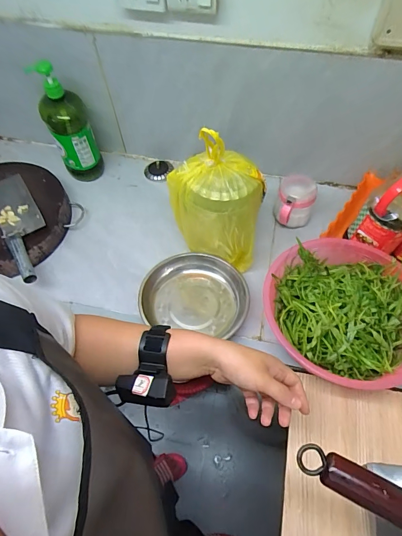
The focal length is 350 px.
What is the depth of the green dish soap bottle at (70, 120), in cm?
80.3
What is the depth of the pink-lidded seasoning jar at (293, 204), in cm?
76.3
